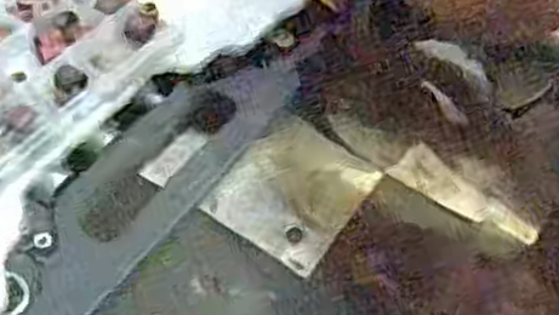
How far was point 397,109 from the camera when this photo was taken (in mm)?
556

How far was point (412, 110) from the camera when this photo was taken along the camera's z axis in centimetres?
55.6

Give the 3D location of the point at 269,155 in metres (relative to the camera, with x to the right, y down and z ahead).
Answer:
(-0.006, -0.001, 0.533)

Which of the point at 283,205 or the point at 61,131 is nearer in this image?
the point at 61,131

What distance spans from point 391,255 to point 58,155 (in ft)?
0.628

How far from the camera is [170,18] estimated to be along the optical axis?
52.3 cm

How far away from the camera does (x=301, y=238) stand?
1.645 ft

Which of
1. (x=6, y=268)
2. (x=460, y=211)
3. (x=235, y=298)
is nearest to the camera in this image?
(x=6, y=268)

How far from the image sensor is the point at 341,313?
0.480m

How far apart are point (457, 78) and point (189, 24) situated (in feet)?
0.557

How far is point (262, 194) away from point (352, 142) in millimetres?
71

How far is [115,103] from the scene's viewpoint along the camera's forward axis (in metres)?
0.484

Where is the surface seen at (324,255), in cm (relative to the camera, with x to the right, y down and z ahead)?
(2.5, 5.5, 49.9)

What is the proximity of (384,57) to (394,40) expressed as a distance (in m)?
0.012

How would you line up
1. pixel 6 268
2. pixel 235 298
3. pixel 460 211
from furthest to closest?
pixel 460 211, pixel 235 298, pixel 6 268

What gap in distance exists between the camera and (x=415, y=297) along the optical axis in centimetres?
48.2

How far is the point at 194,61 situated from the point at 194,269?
121mm

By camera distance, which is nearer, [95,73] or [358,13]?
[95,73]

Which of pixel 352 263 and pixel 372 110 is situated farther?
pixel 372 110

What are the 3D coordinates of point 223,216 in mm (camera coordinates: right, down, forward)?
(-32, 33, 503)

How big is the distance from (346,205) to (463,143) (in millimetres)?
89

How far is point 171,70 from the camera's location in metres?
0.507

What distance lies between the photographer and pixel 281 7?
54.4 centimetres
